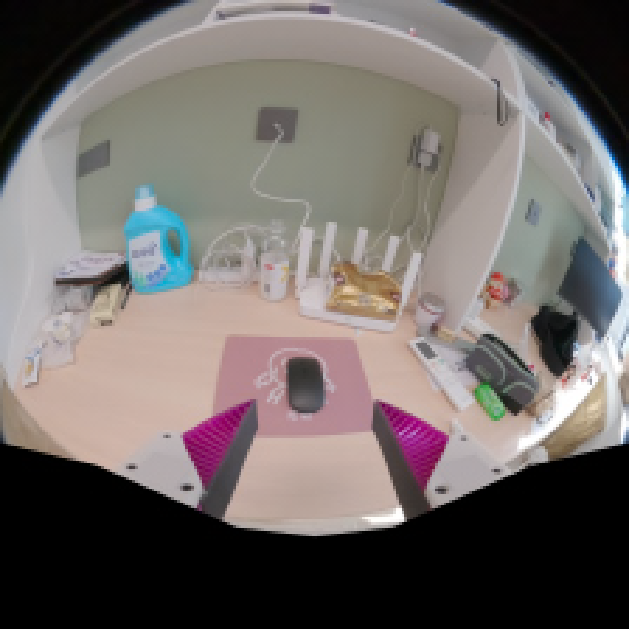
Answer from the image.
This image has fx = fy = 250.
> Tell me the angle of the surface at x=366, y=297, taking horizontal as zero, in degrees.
47
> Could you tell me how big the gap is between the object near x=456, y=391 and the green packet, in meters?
0.021
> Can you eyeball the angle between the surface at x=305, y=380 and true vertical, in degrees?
86
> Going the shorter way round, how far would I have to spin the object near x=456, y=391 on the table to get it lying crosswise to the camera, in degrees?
63
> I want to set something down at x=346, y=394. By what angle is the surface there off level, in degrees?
0
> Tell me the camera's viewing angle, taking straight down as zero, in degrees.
52
